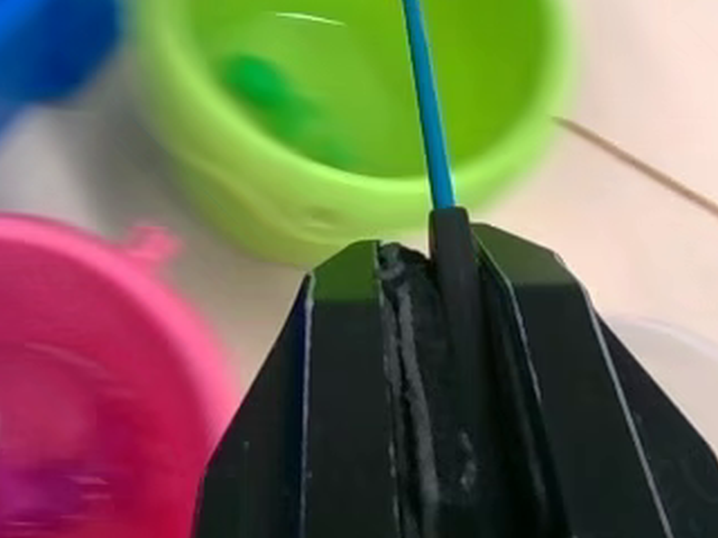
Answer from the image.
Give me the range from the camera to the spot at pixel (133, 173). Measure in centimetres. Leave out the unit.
26.1
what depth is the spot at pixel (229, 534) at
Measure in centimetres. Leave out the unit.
6.1
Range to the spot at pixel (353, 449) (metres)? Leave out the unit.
0.063
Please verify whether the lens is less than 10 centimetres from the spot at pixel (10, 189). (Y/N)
N
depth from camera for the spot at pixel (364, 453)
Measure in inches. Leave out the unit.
2.5
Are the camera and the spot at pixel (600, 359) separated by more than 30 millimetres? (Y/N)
Y
